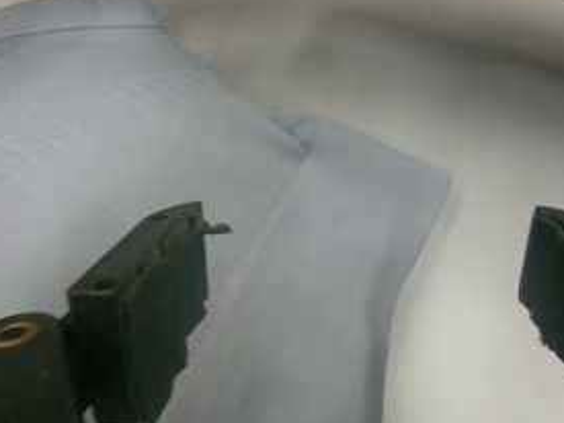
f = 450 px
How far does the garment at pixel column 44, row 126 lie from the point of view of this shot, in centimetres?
20.7 cm from the camera.
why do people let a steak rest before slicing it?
resting helps the meat hold on to its juices so less runs out when you cut it.
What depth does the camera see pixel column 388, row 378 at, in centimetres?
It's about 16.5 cm away.
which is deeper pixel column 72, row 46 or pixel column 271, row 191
Pixel column 72, row 46 is the more distant one.
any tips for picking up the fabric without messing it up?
pinch a loose fold or edge gently and lift slowly so it doesn't snag on the rough fingertips.
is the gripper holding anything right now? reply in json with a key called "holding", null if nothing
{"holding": null}
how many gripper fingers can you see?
two
